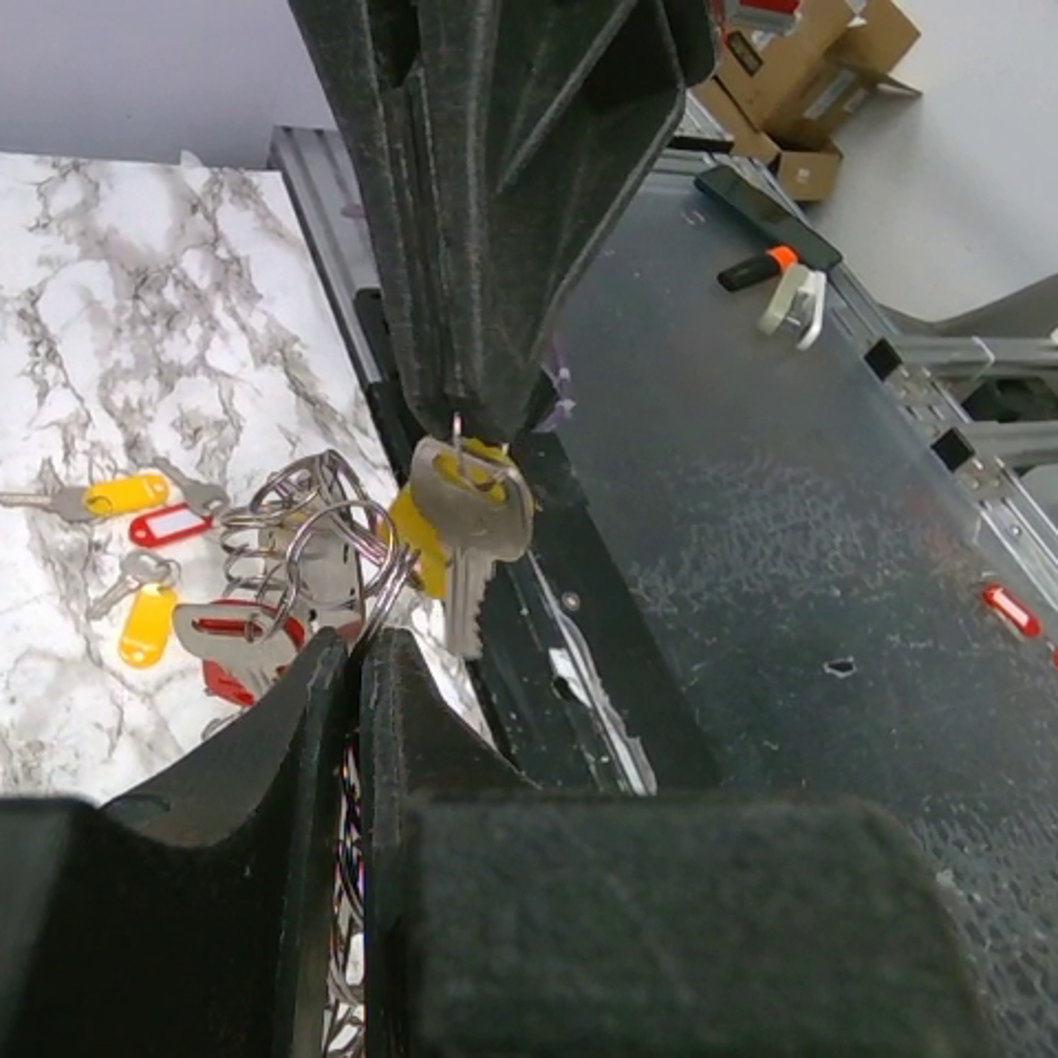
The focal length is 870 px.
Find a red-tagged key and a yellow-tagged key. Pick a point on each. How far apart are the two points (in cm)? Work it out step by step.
Red-tagged key: at (177, 523), depth: about 49.0 cm
Yellow-tagged key: at (146, 490), depth: about 49.7 cm
Offset in the image plane: about 2.7 cm
Depth offset = 49.7 - 49.0 = 0.7 cm
Straight-line distance = sqrt(offset in the image plane^2 + depth offset^2) = sqrt(2.7^2 + 0.7^2) = 2.8 cm
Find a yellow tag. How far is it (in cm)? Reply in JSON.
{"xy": [146, 629], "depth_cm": 44.7}
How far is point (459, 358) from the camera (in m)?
0.126
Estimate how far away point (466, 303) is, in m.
0.124
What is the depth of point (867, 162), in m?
2.399
